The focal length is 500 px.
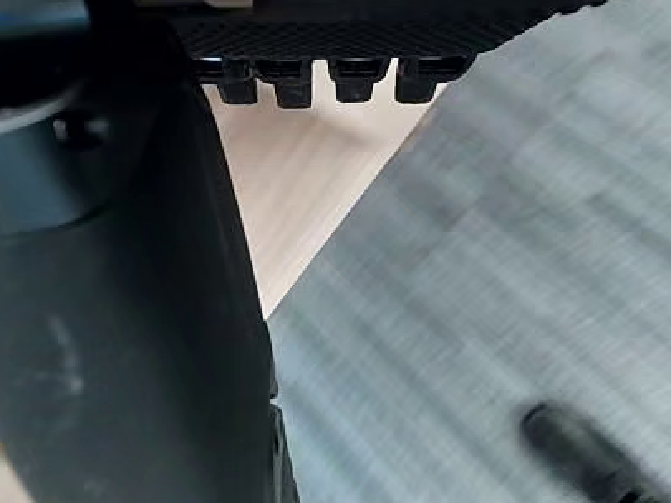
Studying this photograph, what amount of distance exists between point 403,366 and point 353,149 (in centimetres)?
28.3

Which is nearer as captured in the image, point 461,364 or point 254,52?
point 254,52

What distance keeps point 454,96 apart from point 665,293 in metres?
0.323

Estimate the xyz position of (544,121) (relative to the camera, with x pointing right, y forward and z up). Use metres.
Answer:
(0.246, 0.582, 0.154)

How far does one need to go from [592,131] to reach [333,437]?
50.3 cm

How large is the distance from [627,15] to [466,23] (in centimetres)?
61.4

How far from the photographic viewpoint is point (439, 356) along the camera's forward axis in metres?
0.634

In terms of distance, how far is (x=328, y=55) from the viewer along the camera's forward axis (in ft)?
0.269

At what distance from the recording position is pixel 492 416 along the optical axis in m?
0.607

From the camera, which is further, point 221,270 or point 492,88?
point 492,88

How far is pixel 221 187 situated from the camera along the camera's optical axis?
0.064 m

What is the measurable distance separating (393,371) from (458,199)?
0.774 ft

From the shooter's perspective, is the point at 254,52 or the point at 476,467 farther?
the point at 476,467

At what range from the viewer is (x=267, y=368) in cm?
8.3

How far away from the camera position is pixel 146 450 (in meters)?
0.063

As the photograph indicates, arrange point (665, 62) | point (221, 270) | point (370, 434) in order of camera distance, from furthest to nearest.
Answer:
point (370, 434), point (665, 62), point (221, 270)

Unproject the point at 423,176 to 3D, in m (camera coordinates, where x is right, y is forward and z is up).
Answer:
(0.113, 0.642, 0.099)

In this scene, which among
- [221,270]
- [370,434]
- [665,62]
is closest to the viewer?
[221,270]

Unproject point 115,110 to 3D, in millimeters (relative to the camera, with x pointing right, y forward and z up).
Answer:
(-21, 47, 14)

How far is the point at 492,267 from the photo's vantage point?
1.994 feet

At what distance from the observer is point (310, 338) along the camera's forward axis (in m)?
0.711

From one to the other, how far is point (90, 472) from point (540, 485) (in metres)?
0.625

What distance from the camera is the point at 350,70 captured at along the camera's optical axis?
0.360 ft
